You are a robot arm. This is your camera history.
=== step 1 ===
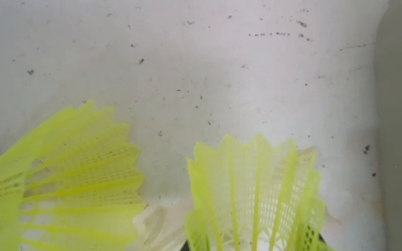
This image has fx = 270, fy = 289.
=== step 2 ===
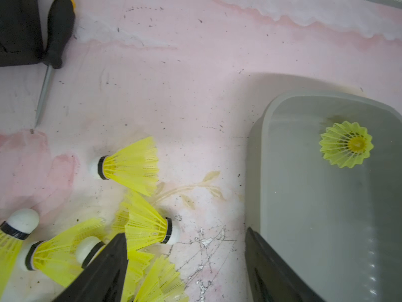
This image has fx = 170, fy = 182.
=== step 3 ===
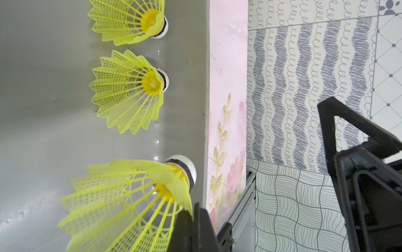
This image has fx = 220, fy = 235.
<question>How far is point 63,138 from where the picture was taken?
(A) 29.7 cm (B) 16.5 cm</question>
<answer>B</answer>
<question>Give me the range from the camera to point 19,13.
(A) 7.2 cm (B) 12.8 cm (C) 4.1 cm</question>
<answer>B</answer>
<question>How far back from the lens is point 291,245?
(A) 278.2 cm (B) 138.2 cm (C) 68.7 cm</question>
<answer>C</answer>
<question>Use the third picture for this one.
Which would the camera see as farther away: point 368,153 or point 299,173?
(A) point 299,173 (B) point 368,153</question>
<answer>A</answer>
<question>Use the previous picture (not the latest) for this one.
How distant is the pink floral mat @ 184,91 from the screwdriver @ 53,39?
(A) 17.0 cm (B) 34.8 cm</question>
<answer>A</answer>
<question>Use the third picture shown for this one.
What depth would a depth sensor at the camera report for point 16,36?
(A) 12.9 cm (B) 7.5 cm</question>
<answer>A</answer>
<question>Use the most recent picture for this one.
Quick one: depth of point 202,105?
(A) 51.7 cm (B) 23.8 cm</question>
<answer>B</answer>
